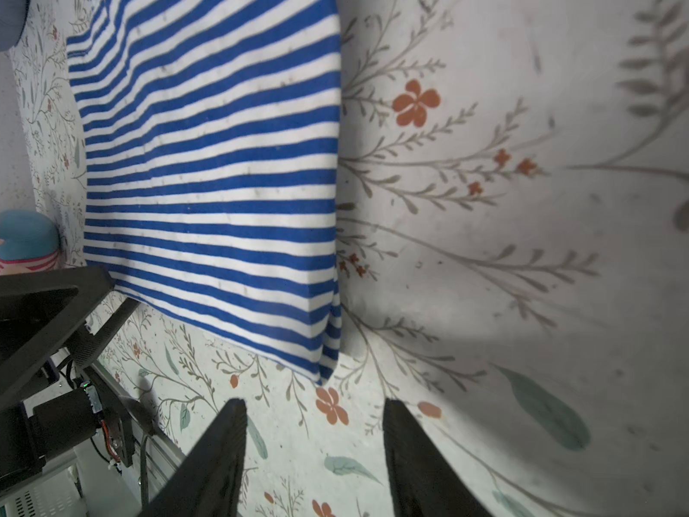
depth reading for the spot at pixel (541, 426) = 0.094 m
the spot at pixel (10, 154) camera distance = 0.459 m
depth at the spot at pixel (30, 66) = 0.346 m
foreground pick, the spot at pixel (35, 243) vs the spot at pixel (588, 231) = The spot at pixel (588, 231)
far object the spot at pixel (233, 412) vs the spot at pixel (105, 239) = The spot at pixel (105, 239)
